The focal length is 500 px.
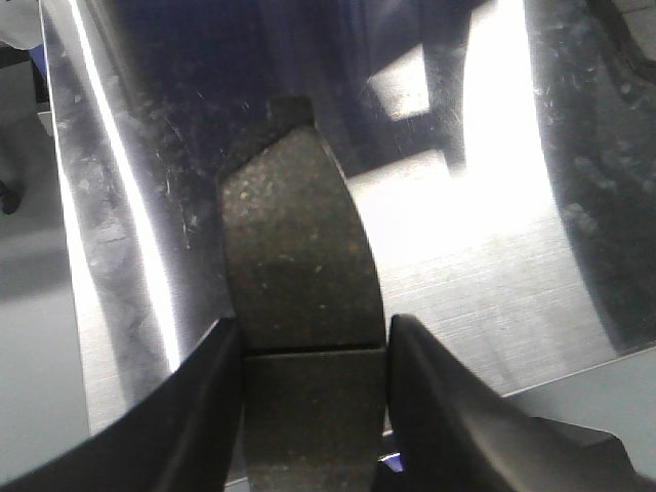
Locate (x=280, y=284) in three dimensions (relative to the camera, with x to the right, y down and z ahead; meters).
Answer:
(-0.008, 0.013, 0.110)

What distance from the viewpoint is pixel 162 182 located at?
0.340 m

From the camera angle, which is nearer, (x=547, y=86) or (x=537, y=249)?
(x=537, y=249)

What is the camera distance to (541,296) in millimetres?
314

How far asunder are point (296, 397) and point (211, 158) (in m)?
0.258

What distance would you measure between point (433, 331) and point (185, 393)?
9.60 inches

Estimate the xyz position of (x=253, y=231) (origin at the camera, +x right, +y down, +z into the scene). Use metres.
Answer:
(-0.014, 0.002, 0.109)

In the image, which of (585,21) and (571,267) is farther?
(585,21)

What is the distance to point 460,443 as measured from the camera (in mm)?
72

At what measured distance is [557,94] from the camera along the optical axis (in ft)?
1.223

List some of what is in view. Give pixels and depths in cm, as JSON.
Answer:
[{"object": "shiny steel table", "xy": [492, 204], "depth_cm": 33.7}]

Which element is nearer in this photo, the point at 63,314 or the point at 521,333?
the point at 521,333

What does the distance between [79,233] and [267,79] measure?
0.168 m

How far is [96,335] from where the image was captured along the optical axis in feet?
0.988

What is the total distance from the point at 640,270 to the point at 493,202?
99mm

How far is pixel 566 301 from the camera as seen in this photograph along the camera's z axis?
31.3cm

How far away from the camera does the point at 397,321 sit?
4.44 inches

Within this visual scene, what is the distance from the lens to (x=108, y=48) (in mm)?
382
